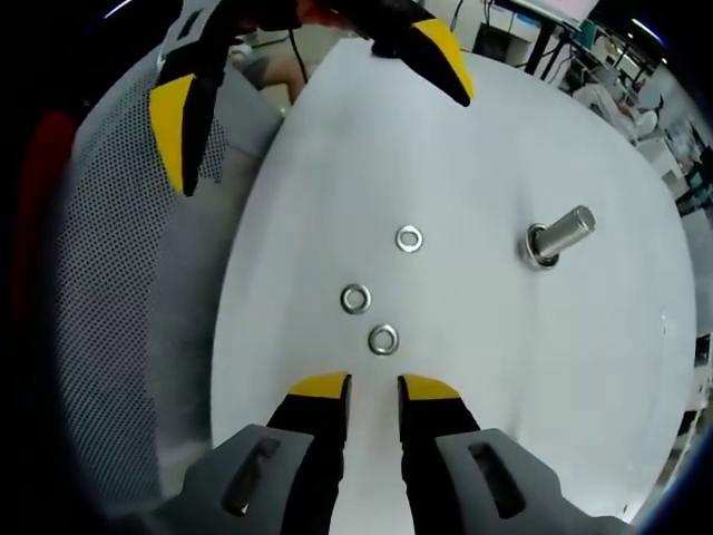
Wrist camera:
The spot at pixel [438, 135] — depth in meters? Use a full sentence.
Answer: The spot at pixel [438, 135] lies at roughly 0.19 m from the camera.
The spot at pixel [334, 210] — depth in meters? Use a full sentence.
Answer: The spot at pixel [334, 210] lies at roughly 0.17 m from the camera.
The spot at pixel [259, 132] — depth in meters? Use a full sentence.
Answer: The spot at pixel [259, 132] lies at roughly 0.19 m from the camera.
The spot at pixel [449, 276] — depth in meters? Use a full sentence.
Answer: The spot at pixel [449, 276] lies at roughly 0.15 m from the camera.
